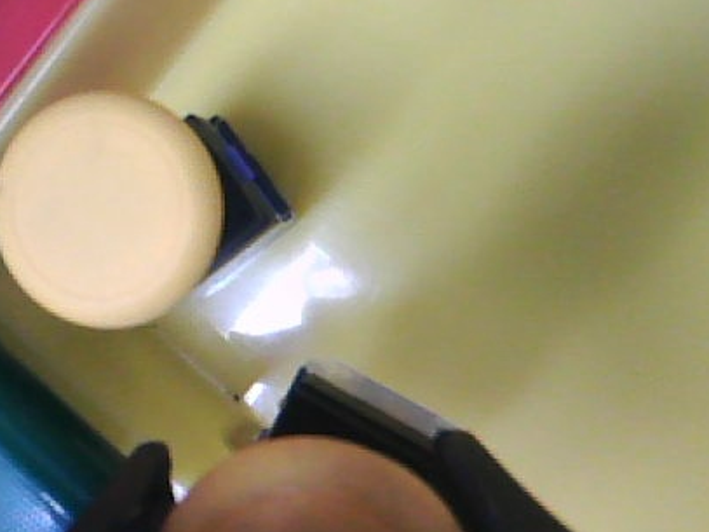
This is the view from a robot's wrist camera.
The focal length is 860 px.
Q1. Point (459, 39) is it farther from camera than point (87, 400)?
A1. yep

Q2. From this vantage point, how far off is point (598, 190)?
A2. 20.7 centimeters

Q3. Point (317, 471) or point (474, 27): which one is farther away from the camera?
A3. point (474, 27)

Q4. How far is point (598, 190) located from point (87, 400)?
A4. 12.6 centimeters

Q5. For this image, determine the depth of point (610, 248).
A5. 20.7 centimeters

Q6. How far is point (317, 471) to point (474, 27)?
A6. 14.3 centimeters

Q7. Can you tell how far point (556, 177) is from the camera?
A7. 20.8 centimeters

